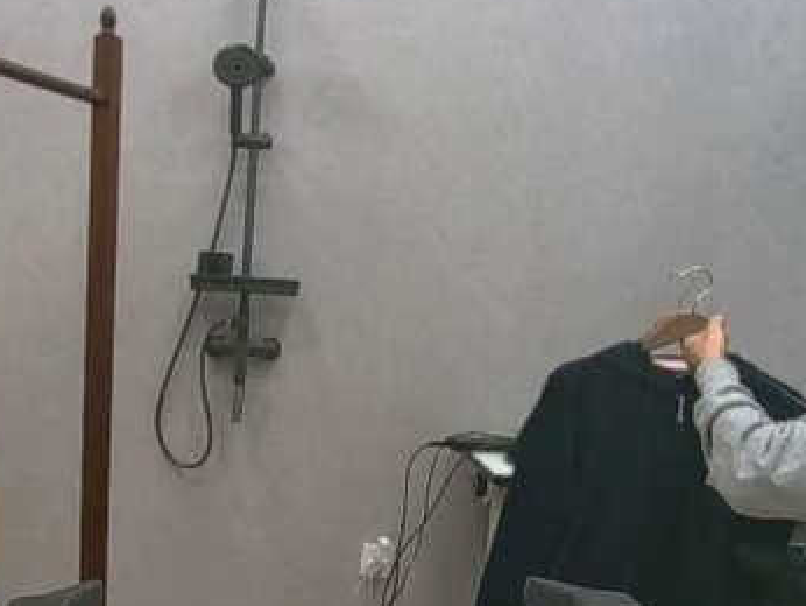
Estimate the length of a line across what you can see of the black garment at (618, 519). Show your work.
True size ≈ 38.4 cm
Opposite edges: (511, 492), (734, 549)
Size in the image = √((734 - 511)² + (549 - 492)²) = 230 px
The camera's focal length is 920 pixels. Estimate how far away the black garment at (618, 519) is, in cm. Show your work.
Distance from the camera = focal length · true size / size in the image = 920 · 38.4 / 230 = 153.6 cm
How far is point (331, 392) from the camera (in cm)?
244.6
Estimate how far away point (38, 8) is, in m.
2.363
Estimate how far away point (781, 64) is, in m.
2.338
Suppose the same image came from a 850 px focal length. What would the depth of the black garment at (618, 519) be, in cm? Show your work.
Distance from the camera = focal length · true size / size in the image = 850 · 38.4 / 230 = 141.9 cm
